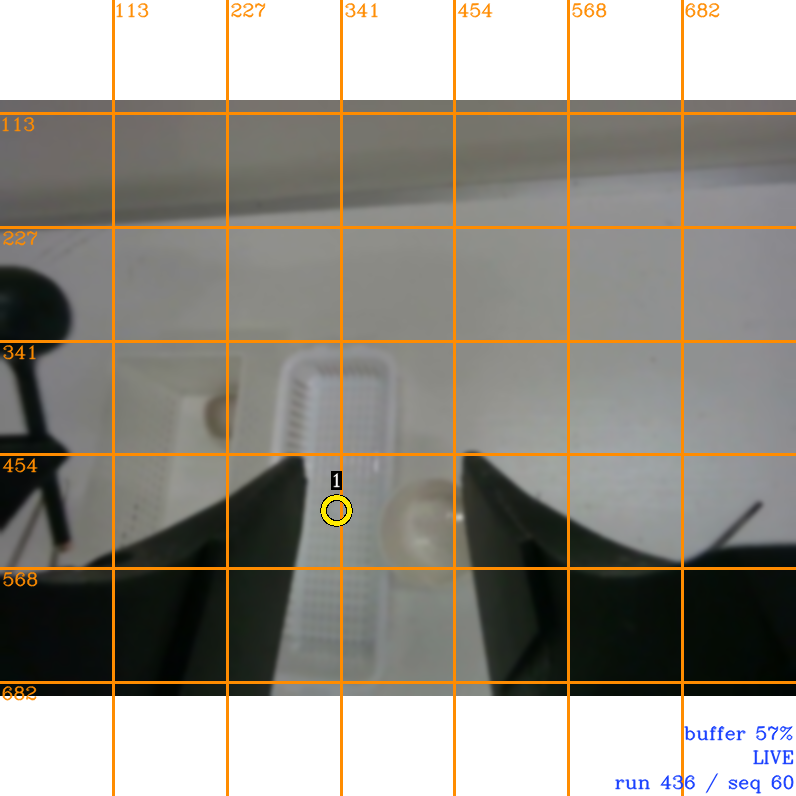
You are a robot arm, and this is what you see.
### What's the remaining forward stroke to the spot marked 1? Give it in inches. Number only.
4.9

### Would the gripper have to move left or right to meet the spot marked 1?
left

